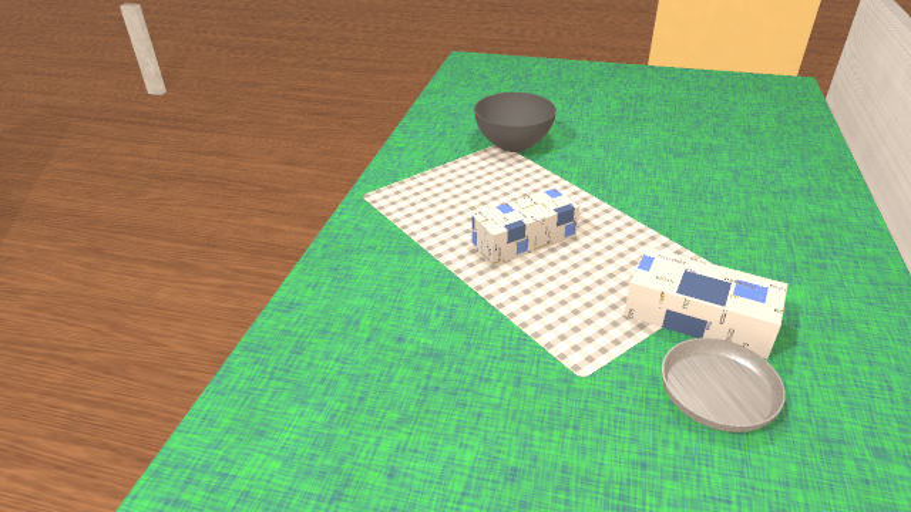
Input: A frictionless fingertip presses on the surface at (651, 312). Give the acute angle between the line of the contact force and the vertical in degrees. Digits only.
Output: 90
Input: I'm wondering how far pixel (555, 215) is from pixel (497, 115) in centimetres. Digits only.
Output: 33.6
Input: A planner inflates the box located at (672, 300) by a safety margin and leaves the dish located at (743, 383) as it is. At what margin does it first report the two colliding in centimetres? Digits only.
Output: 0.9
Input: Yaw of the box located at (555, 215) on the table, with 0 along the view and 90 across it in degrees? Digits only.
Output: 63
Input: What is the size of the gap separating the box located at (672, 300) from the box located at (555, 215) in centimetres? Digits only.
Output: 11.2
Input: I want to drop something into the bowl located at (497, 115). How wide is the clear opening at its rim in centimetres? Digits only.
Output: 12.6
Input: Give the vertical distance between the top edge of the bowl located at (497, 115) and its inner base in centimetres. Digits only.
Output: 6.1
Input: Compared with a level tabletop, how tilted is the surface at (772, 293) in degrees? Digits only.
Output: 0
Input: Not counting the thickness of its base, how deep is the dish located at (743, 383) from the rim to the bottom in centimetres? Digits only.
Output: 1.5
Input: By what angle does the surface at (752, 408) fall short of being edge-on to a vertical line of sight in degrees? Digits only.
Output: 90
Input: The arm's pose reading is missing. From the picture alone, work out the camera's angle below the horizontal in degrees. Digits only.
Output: 37
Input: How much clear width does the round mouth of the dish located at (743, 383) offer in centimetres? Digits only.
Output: 11.2
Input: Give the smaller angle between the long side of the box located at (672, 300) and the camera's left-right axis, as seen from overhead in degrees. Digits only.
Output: 27
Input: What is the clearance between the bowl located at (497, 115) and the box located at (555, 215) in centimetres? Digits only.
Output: 15.7
